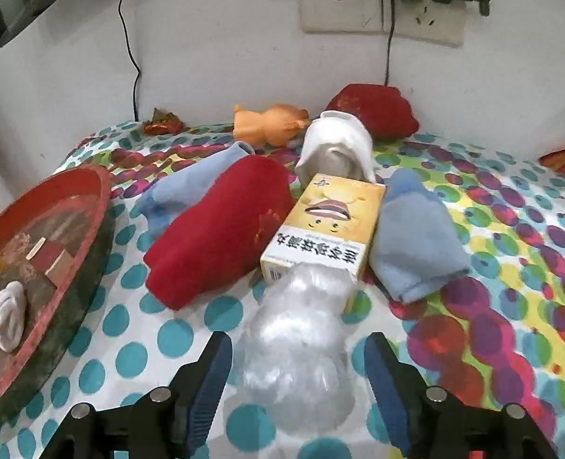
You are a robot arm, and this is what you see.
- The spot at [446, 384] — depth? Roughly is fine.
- The camera sees the spot at [446, 384] at a depth of 0.11 m.
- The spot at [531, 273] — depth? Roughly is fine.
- The camera sees the spot at [531, 273] at a depth of 0.15 m.
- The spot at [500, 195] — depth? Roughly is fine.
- The camera sees the spot at [500, 195] at a depth of 0.21 m.
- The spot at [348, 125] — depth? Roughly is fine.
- The camera sees the spot at [348, 125] at a depth of 0.21 m.
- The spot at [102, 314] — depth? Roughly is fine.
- The camera sees the spot at [102, 314] at a depth of 0.17 m.
